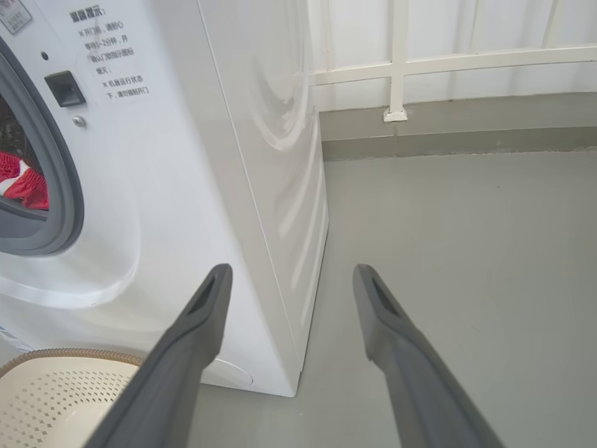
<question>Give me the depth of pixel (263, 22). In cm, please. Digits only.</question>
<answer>27.6</answer>
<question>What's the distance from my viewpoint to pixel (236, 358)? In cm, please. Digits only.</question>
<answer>37.6</answer>
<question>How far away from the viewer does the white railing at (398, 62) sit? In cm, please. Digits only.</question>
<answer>86.2</answer>
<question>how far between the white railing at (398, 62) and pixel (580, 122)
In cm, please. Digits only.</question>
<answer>49.6</answer>
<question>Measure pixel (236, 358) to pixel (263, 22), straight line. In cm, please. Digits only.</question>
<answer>37.1</answer>
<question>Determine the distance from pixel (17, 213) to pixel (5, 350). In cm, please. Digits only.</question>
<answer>45.0</answer>
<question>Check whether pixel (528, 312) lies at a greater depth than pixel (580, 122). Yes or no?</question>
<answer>No.</answer>
